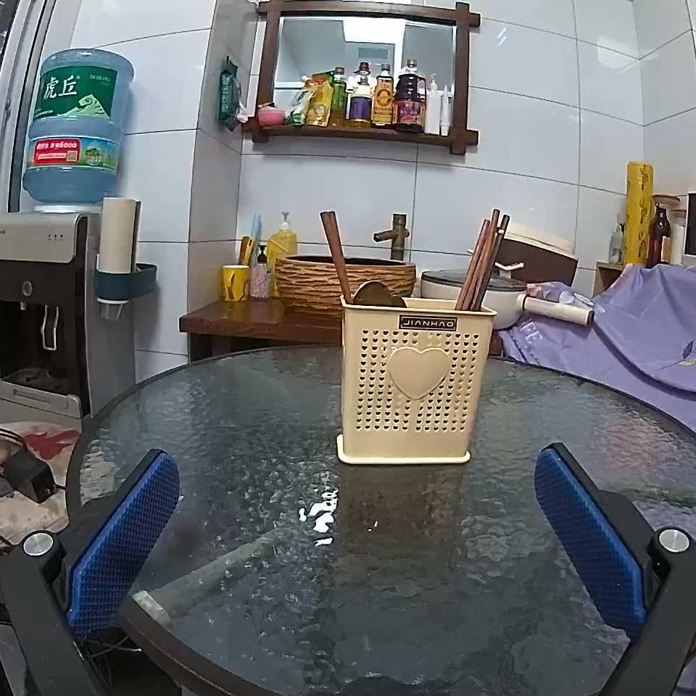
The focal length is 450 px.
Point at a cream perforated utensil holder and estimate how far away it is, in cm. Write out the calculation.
Position in the image: (413, 365)
Endpoints: (342, 378), (481, 384)
Span in pixels = √((481 - 342)² + (384 - 378)²) = 139 px
Physical span ≈ 13.2 cm
Depth = focal length × physical span / span in pixels = 450 × 13.2 / 139 = 42.7 cm
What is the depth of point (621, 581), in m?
0.063
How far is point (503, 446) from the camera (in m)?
0.467
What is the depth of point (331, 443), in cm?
46.3
